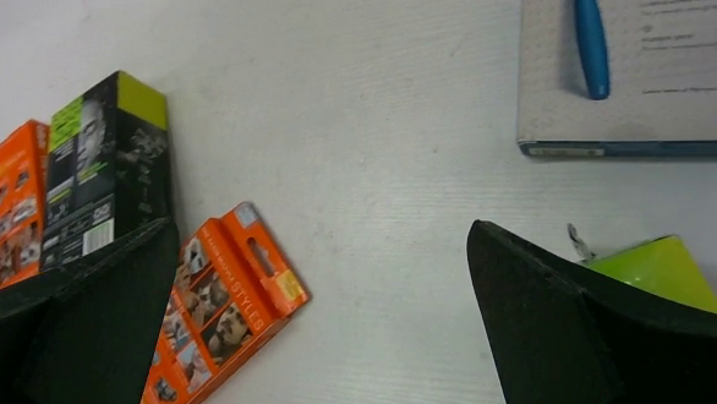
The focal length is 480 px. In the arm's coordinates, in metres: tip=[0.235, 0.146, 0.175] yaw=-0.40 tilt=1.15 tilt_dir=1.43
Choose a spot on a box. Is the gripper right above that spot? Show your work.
Box: at (109, 157)
Going straight down, the gripper lands at: (460, 246)
Gap right in the picture: about -0.257 m
Gap up in the picture: about 0.072 m
Picture right, in the arm's axes = (cos(yaw), sin(yaw)) = (cos(-0.40), sin(-0.40)) = (0.921, -0.389)
Picture up, in the arm's axes = (-sin(yaw), cos(yaw)) = (0.389, 0.921)
Move = gap right * picture right + gap up * picture up = -0.257 * (0.921, -0.389) + 0.072 * (0.389, 0.921) = (-0.209, 0.166) m
Target = tip + move = (0.235, 0.146) + (-0.209, 0.166) = (0.026, 0.312) m
Distance to move = sqrt((-0.209)^2 + 0.166^2) = 0.267 m
Lined up (within 0.02 m)? 0.267 >= 0.02, so no
